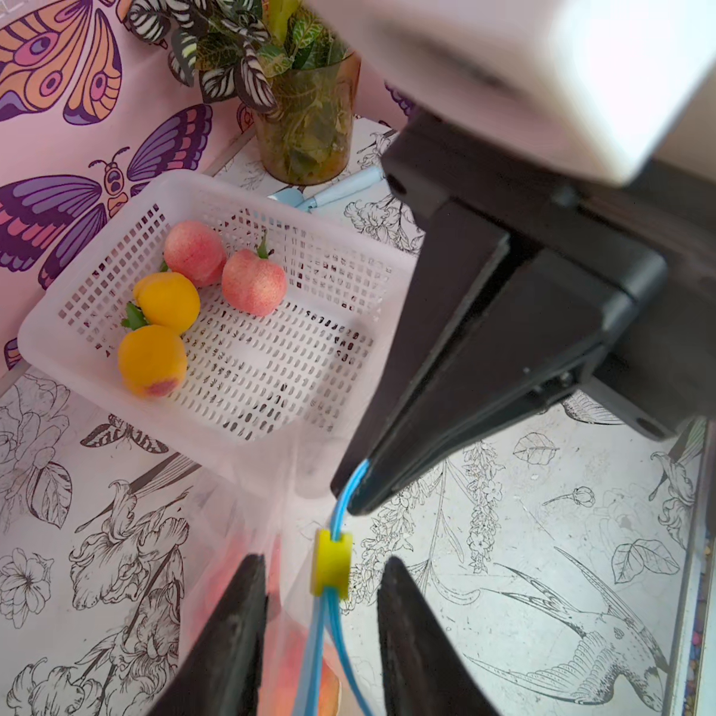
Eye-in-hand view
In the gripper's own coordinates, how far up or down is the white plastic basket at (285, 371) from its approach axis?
146 millimetres down
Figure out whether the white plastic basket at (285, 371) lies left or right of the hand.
Left
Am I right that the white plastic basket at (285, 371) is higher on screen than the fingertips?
Yes
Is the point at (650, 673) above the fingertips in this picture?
No
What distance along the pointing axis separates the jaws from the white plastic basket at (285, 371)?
Approximately 350 millimetres
